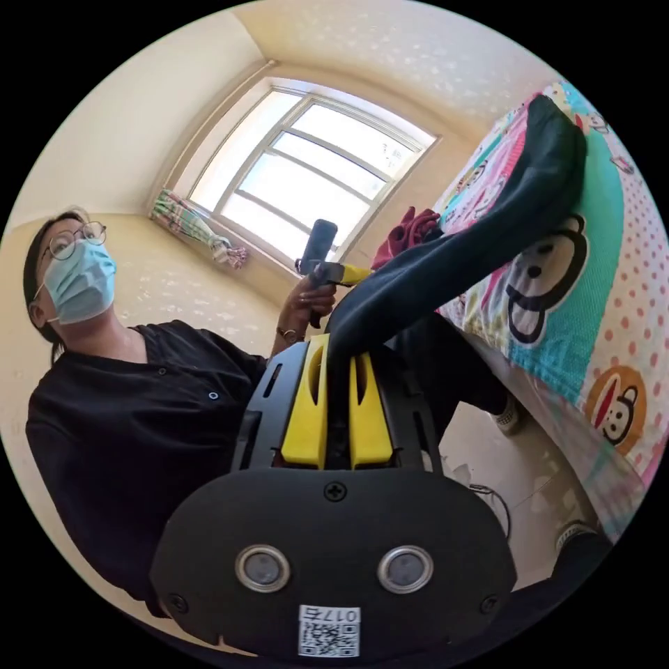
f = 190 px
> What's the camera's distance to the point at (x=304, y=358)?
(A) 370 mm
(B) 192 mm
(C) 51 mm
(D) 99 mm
D
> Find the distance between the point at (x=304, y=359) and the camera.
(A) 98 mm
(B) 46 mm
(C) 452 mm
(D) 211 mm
A
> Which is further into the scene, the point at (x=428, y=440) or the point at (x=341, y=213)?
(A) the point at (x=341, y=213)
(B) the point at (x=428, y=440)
A
